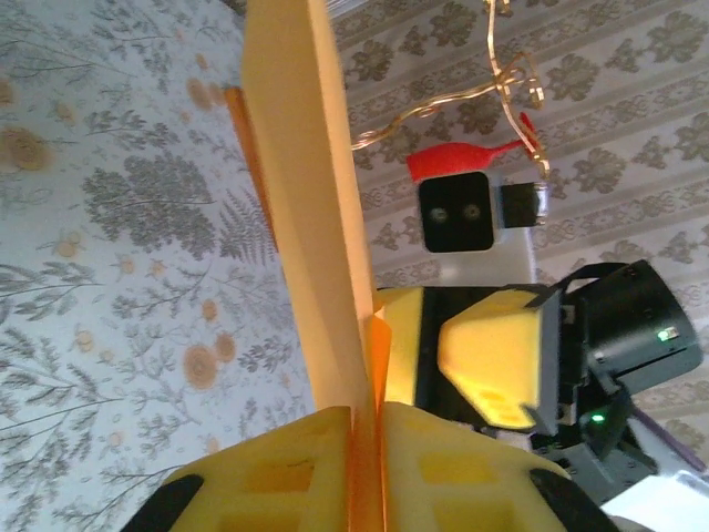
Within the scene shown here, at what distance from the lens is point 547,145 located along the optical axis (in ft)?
2.063

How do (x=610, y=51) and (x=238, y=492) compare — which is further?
(x=610, y=51)

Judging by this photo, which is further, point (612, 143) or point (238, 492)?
point (612, 143)

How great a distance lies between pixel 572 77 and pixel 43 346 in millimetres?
690

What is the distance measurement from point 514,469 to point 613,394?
0.246m

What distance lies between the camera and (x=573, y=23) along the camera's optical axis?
2.003 ft

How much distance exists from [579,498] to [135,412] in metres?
0.314

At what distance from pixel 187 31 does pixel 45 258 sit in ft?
1.162

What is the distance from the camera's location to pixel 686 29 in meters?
0.561

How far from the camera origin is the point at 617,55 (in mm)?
593

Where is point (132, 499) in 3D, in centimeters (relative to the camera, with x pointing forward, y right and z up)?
(27.9, -14.8, -15.2)

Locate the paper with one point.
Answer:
(305,166)

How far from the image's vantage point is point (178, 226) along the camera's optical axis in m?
0.395

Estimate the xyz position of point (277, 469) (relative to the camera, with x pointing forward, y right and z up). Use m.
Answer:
(0.071, -0.013, -0.033)

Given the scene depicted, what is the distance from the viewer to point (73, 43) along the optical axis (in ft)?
1.111

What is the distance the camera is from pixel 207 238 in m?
0.430

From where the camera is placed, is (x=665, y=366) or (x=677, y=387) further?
(x=677, y=387)

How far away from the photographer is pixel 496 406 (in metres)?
0.153
